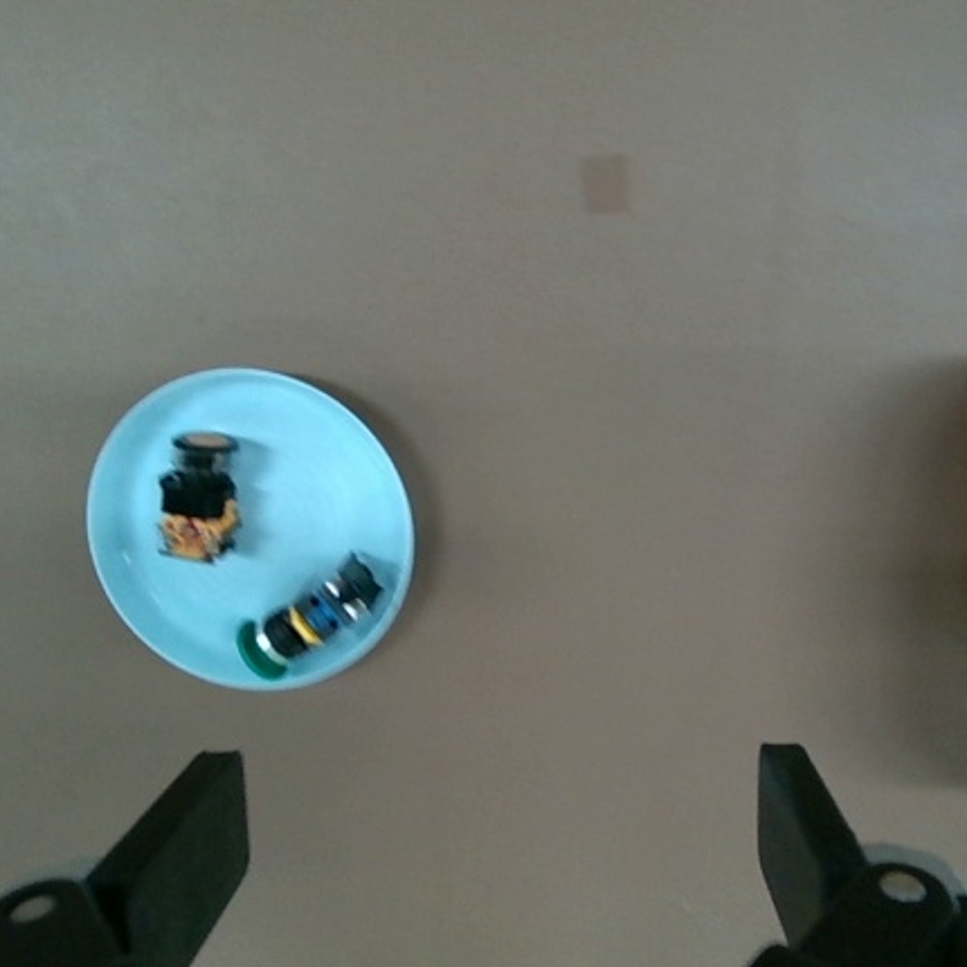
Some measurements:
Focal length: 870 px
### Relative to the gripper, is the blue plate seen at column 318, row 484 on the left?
Yep.

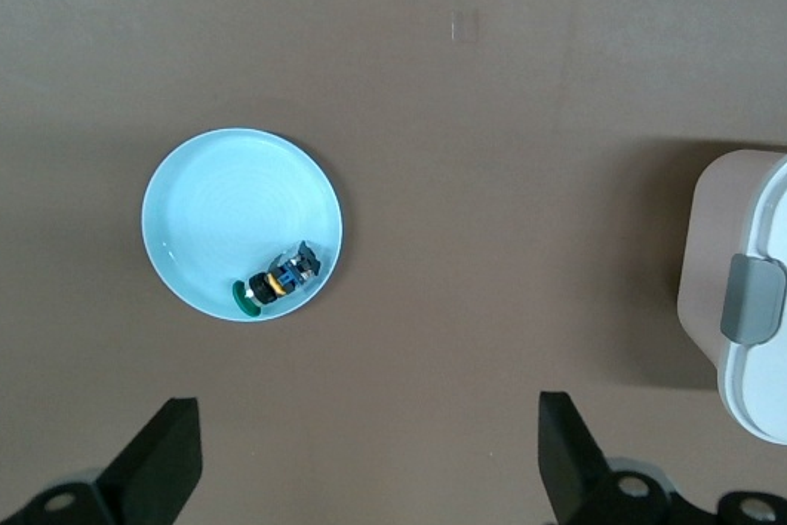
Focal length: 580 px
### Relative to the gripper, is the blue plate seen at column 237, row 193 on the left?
Yep.

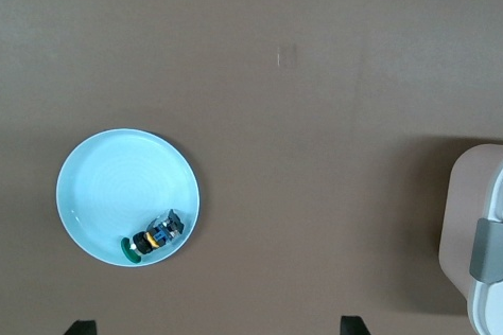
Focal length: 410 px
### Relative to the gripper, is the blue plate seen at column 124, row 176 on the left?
Yep.

